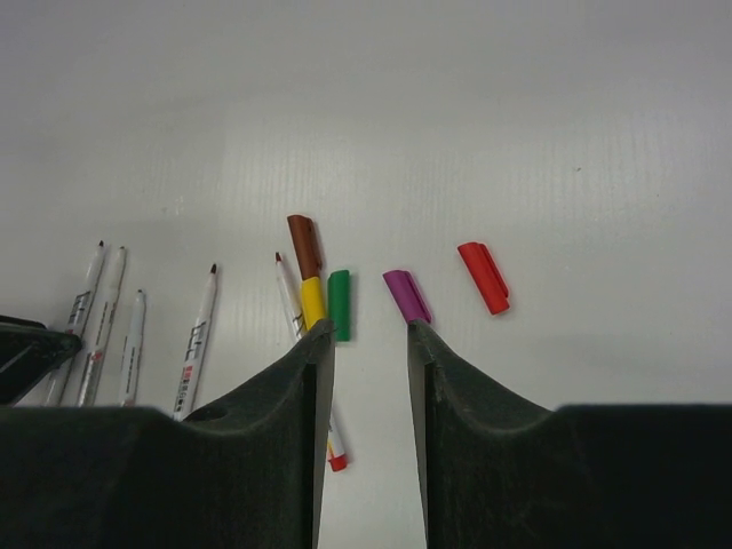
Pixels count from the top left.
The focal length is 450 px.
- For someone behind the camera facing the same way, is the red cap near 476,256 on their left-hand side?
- No
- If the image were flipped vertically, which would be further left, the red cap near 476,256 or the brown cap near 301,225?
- The brown cap
